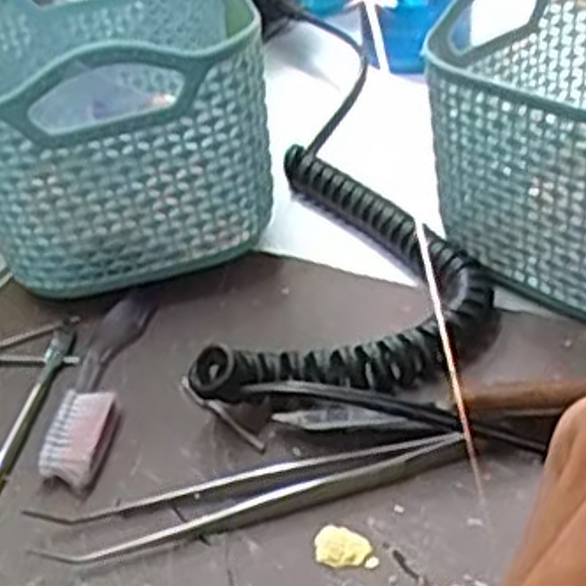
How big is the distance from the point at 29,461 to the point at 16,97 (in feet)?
0.380

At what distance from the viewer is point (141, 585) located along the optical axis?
0.293 m

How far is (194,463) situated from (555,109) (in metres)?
0.156

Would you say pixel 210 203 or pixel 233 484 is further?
pixel 210 203

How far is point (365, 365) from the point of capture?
347 millimetres

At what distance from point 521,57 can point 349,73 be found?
0.135 meters

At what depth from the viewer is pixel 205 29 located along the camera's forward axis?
1.605 feet

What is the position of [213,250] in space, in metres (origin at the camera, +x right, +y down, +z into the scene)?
(-0.029, -0.015, 0.391)

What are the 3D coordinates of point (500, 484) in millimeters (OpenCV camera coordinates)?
(61, 57, 319)

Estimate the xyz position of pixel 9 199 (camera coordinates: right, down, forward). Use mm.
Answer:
(-98, -32, 368)

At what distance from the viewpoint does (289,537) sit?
30.4 centimetres

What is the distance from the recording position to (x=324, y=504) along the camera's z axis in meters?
0.312

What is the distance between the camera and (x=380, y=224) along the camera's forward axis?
1.409ft

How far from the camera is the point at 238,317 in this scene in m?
0.399

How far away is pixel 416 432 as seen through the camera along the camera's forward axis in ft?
1.064

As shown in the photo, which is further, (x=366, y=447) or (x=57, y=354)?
(x=57, y=354)

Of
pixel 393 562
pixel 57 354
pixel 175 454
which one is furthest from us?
pixel 57 354

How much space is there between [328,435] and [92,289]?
112 millimetres

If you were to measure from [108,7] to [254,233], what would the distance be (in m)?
0.161

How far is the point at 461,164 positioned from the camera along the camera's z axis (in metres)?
0.381

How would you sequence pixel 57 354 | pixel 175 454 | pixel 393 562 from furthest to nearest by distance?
pixel 57 354 → pixel 175 454 → pixel 393 562

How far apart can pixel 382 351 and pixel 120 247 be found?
0.100m

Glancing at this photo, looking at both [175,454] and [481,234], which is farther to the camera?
[481,234]
